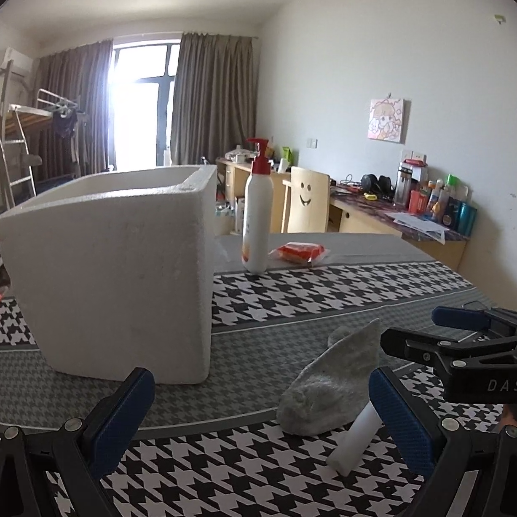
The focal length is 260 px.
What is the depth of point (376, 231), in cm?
84.9
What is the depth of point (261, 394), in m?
0.213
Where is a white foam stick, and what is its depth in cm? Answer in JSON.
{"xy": [356, 438], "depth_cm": 16.4}
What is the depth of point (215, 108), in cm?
291.5
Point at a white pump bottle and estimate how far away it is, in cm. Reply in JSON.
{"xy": [257, 219], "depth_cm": 35.0}
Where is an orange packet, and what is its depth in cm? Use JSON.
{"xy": [299, 253], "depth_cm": 42.7}
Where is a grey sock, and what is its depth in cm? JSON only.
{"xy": [333, 379], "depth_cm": 22.4}
